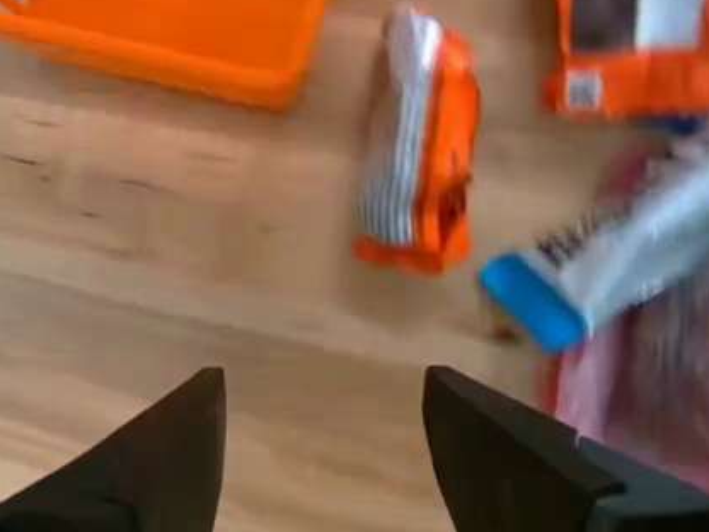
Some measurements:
**Question:** Turning the picture 90 degrees clockwise into portrait, which half would hold the pink wrapper near (679, 353), the top or bottom?
**Answer:** Bottom

**Question:** Which way does the pink wrapper near (679, 353) travel if it's shoved inward, toward the photo's middle, left or right?
**Answer:** Left

**Question:** If the goal is to get the blue-and-white bar near (653, 236) farther from the photo's vertical midline, should I tap its right or left side?
**Answer:** Left

**Question:** Treating the image as a 2D array with row 0 at the bottom, is the blue-and-white bar near (653, 236) in a lower-numbered row than the pink wrapper near (679, 353)?
**Answer:** No

**Question:** Sweeping your gaze down the frame from its upper edge, which would you notice first, the pink wrapper near (679, 353) or the blue-and-white bar near (653, 236)?
**Answer:** The blue-and-white bar

